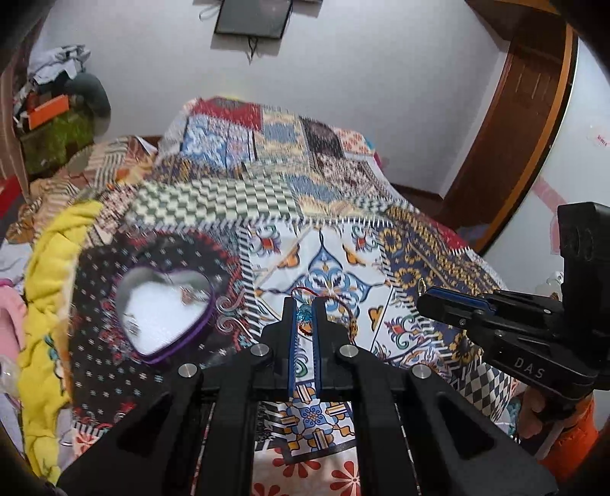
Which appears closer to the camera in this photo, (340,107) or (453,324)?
(453,324)

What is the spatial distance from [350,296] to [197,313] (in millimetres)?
178

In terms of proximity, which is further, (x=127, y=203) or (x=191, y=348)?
(x=127, y=203)

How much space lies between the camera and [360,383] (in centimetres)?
6.2

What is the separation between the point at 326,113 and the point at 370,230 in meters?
1.390

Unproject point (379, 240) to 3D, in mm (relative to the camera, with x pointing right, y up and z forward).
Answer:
(115, 9, 354)

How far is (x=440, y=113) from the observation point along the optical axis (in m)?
1.514

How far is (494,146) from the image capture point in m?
1.336

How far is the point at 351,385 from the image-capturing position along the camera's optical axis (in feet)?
0.218

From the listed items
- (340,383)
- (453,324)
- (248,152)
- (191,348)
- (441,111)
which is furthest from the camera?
(441,111)

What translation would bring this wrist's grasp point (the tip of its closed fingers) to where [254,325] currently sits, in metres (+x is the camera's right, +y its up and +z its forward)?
(-0.050, -0.042, 0.085)

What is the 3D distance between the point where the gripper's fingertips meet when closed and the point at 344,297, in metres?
0.156

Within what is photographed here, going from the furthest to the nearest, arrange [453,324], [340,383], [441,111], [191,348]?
[441,111]
[191,348]
[453,324]
[340,383]

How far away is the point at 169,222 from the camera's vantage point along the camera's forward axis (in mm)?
273

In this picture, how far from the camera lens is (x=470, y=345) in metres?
0.197

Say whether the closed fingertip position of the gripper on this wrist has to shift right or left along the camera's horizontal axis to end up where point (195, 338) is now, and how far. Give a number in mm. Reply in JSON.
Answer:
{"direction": "left", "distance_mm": 93}

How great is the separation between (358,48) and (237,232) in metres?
1.554

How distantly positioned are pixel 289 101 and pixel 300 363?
5.040 feet

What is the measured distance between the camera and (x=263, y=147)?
63.4cm

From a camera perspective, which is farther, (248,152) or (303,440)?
(248,152)

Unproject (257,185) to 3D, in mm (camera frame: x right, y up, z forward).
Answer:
(-78, 97, 361)

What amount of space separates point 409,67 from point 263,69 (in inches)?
40.89

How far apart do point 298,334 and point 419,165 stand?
214.8 cm

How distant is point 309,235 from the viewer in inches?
12.09

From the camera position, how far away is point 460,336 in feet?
0.705

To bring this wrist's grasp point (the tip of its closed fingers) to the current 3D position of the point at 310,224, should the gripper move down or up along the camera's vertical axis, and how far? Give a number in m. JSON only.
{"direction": "up", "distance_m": 0.065}

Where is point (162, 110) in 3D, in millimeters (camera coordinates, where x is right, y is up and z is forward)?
(-923, 878, 1116)
